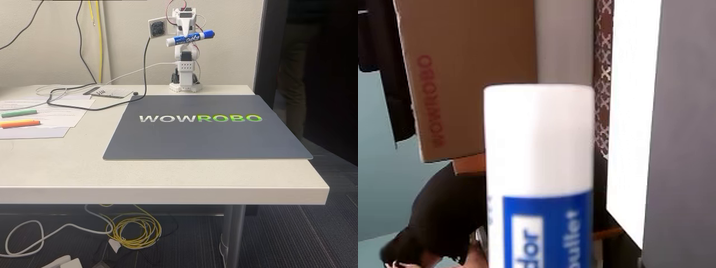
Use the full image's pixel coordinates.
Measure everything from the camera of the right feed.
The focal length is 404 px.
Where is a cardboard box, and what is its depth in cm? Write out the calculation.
Location: (462, 25)
Edges: (400, 37), (533, 23)
Size in the image = √((533 − 400)² + (37 − 23)²) = 134 px
Physical size ≈ 20.1 cm
Depth = focal length × physical size ÷ size in the image = 404 × 20.1 ÷ 134 = 60.6 cm
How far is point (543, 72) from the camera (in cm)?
69.8
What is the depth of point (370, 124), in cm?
285.0
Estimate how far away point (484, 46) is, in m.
0.64
